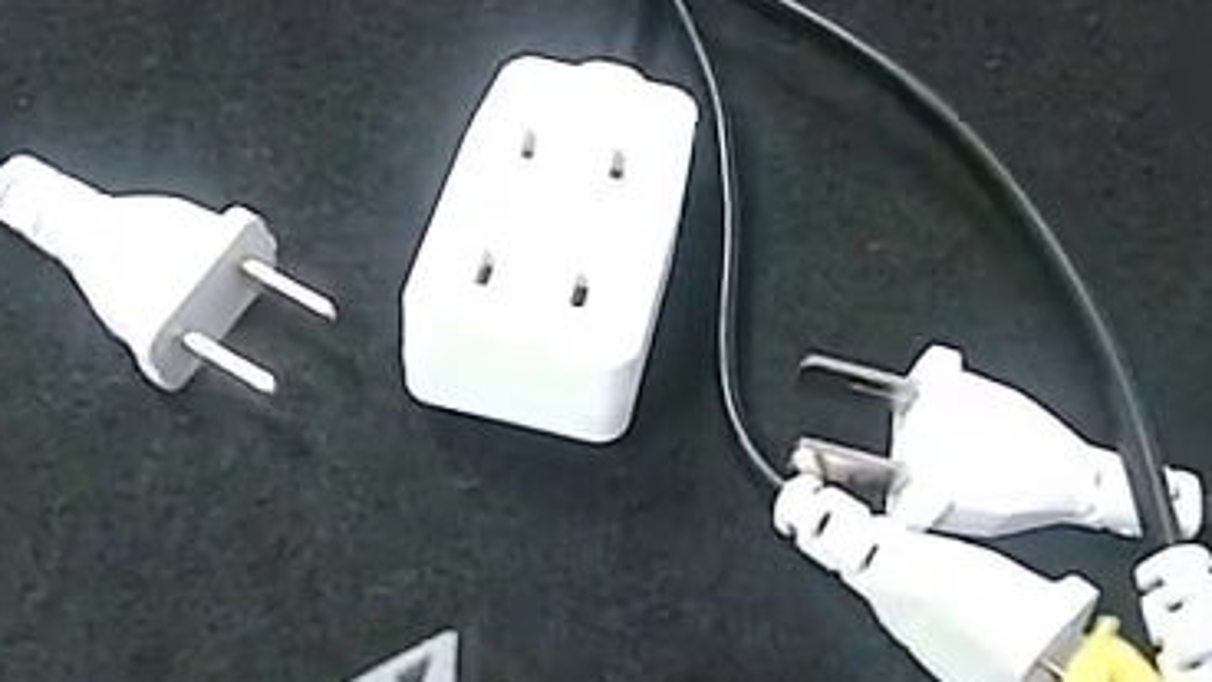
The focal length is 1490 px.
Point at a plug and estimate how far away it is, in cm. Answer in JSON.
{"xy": [169, 271], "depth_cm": 19.1}
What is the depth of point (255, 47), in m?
0.22
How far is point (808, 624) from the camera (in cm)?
18.6
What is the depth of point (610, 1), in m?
0.23
